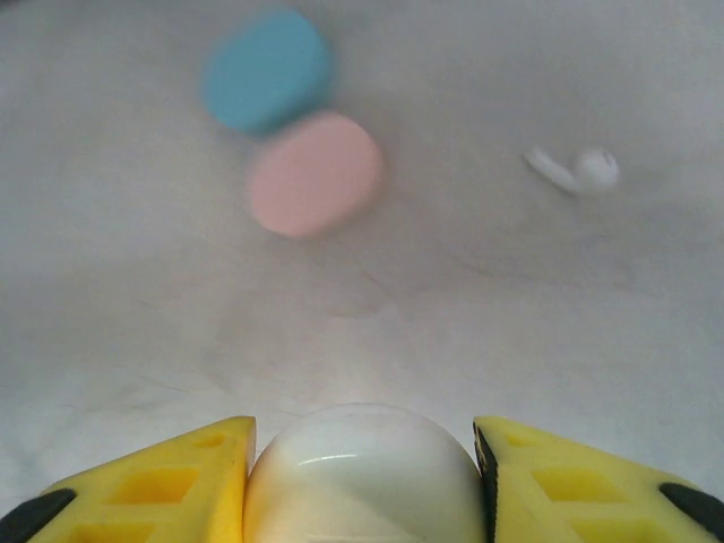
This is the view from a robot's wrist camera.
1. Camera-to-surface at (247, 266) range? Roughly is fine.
9 in
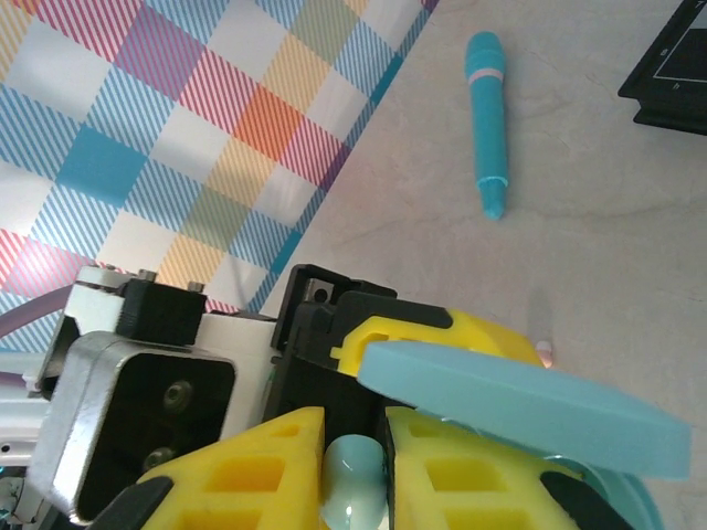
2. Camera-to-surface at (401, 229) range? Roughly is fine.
21 in
